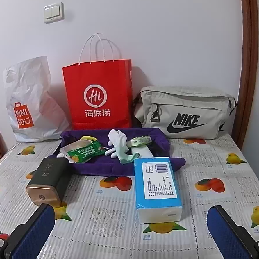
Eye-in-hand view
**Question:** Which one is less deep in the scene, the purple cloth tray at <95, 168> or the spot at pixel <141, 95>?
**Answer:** the purple cloth tray at <95, 168>

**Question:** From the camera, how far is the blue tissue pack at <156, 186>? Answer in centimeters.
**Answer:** 35.2 centimeters

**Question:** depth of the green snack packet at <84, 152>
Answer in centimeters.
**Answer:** 51.9 centimeters

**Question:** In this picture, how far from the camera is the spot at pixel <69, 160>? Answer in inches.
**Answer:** 19.6 inches

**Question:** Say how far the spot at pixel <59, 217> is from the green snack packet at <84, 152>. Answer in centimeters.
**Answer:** 21.6 centimeters

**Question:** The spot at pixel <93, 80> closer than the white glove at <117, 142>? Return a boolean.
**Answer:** false

